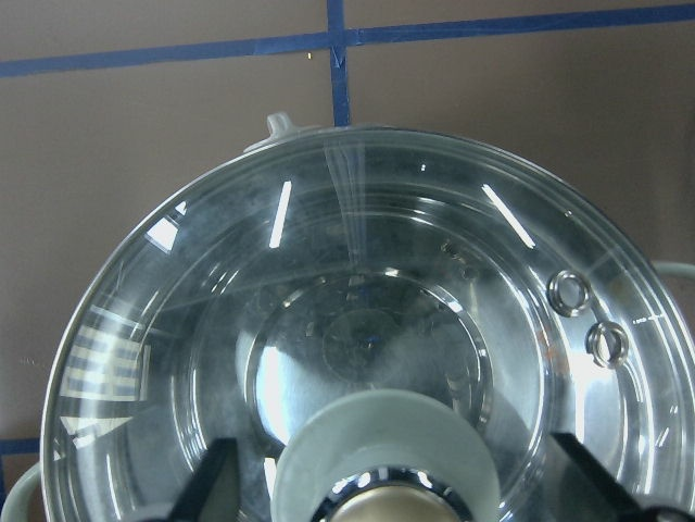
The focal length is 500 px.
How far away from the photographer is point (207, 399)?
9.68 inches

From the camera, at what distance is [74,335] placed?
0.604ft

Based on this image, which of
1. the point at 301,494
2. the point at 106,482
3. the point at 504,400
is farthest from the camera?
the point at 504,400

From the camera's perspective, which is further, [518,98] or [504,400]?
[518,98]

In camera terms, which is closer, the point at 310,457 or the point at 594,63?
the point at 310,457

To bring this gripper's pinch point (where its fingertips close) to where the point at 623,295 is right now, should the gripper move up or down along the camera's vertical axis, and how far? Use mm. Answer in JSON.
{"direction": "up", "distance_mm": 46}

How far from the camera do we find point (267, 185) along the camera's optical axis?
0.20m

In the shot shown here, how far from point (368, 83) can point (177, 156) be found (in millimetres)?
125

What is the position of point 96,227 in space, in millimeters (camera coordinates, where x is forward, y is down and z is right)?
(310, -18, -160)

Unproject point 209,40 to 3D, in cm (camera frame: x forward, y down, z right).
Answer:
(30.5, -13.2, -8.8)

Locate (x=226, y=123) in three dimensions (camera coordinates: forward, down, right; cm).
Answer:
(30.7, -8.2, -7.8)

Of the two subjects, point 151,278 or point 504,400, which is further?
point 504,400

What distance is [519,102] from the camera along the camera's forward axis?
1.003 feet

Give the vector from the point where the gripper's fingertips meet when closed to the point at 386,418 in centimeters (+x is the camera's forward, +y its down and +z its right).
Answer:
(1.1, -0.6, 0.0)

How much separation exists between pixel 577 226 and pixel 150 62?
26.2 centimetres

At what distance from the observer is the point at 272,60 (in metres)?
0.30

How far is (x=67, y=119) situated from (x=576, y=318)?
12.08 inches

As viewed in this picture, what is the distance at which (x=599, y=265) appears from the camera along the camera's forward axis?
7.65 inches

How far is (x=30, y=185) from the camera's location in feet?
1.01

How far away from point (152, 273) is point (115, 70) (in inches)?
6.92

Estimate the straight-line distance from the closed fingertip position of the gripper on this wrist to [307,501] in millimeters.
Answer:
32

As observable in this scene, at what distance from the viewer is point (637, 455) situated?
19.3 centimetres

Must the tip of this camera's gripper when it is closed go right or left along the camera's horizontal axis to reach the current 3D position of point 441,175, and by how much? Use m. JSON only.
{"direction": "right", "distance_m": 0.024}

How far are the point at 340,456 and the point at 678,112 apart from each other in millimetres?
291

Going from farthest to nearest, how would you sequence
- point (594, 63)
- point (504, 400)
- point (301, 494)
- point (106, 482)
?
point (594, 63) > point (504, 400) > point (106, 482) > point (301, 494)

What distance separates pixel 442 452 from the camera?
0.547 feet

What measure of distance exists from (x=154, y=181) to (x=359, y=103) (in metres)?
0.14
